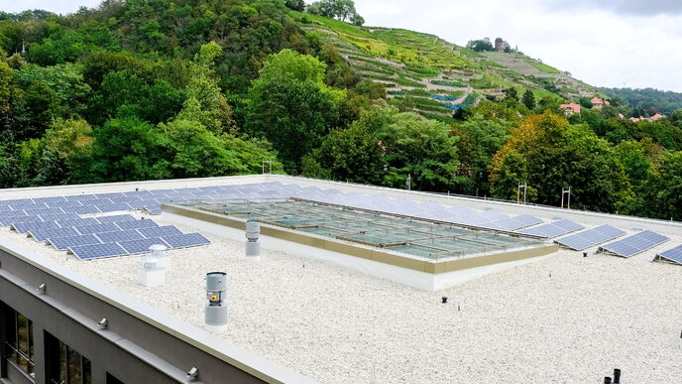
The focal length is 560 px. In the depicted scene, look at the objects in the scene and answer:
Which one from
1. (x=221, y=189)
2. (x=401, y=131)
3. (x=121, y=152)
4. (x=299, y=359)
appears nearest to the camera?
(x=299, y=359)

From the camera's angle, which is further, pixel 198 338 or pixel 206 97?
pixel 206 97

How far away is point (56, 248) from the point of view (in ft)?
48.4

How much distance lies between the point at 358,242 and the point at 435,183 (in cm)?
4229

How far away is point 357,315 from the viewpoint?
1031cm

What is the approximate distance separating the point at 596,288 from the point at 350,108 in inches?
2283

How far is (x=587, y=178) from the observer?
160 ft

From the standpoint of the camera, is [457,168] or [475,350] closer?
[475,350]

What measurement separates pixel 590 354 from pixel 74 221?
15593 mm

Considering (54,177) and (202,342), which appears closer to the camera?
(202,342)

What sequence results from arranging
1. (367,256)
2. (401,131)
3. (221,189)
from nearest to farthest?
(367,256) < (221,189) < (401,131)

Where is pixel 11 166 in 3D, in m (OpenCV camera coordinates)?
(-31.51, -2.46, 52.52)

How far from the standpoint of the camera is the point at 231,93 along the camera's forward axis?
248ft

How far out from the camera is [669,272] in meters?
14.3

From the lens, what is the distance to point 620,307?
1130 centimetres

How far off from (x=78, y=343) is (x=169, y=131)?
4069 centimetres

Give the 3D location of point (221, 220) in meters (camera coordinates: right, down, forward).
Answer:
(-3.81, 0.92, 17.71)

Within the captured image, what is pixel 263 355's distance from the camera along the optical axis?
8.29m

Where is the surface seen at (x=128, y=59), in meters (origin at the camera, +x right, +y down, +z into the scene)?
(-26.77, -16.72, 69.55)

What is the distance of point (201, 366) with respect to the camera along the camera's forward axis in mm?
8370

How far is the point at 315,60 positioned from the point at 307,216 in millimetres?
62642

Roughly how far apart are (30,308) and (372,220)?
10.2 metres

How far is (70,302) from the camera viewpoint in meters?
11.5
